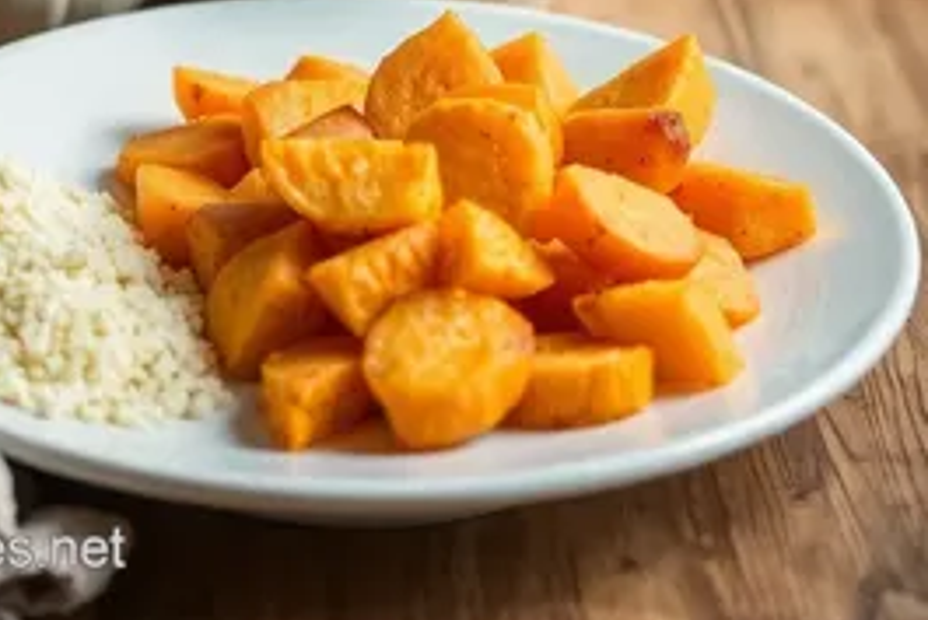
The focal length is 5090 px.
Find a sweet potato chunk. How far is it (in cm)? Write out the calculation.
Position in the image: (355, 183)
Edges: (264, 169), (439, 190)
Size in pixels = sqrt((439 - 264)^2 + (190 - 169)^2) = 176 px
Actual size: about 3.7 cm
Distance from the camera = focal length * actual size / size in pixels = 5090 * 3.7 / 176 = 107.0 cm
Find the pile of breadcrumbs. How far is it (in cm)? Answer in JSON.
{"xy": [26, 292], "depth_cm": 109.2}
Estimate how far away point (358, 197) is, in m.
1.078
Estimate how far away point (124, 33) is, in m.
1.227
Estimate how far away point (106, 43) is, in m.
1.222
